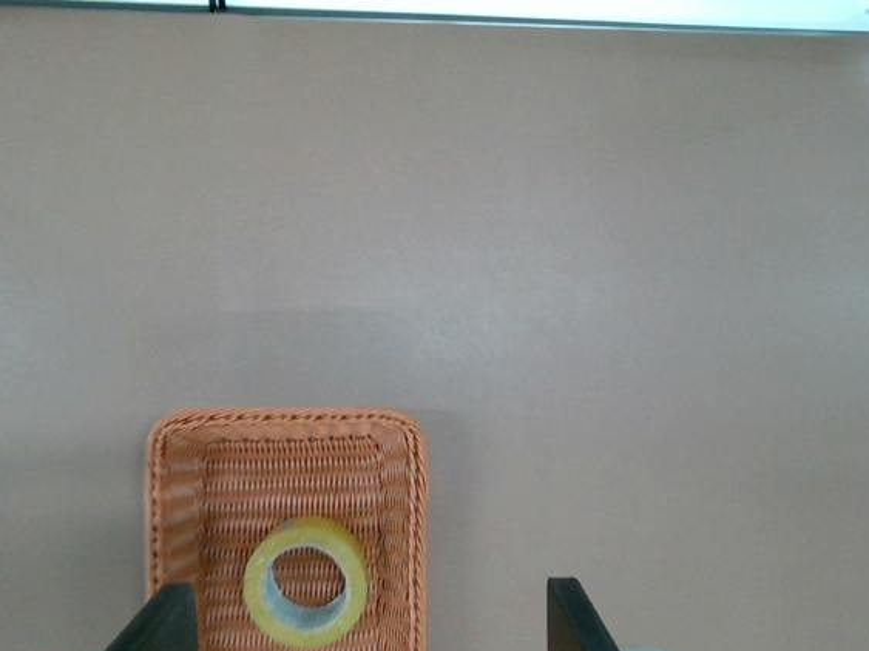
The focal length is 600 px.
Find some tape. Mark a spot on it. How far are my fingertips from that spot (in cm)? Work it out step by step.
Where the fingertips would meet: at (371, 590), depth ≈ 16.4 cm
Tape: at (295, 625), depth ≈ 54.7 cm
Forward = object depth - fingertip depth = 54.7 - 16.4 = 38.3 cm
Right of the fingertips ≈ -9.6 cm
Down from the fingertips ≈ 17.3 cm
Distance = sqrt(forward^2 + right^2 + down^2) = sqrt(38.3^2 + (-9.6)^2 + 17.3^2) = 43.1 cm
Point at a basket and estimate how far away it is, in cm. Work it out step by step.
Pixel: (230, 471)
Opposite edges: (147, 574), (425, 574)
Size in the image = 425 - 147 = 278 px
Actual size ≈ 24.2 cm
Depth = focal length * actual size / size in the image = 600 * 24.2 / 278 = 52.2 cm
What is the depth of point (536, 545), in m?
0.605
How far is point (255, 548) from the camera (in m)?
0.584
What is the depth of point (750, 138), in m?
0.622
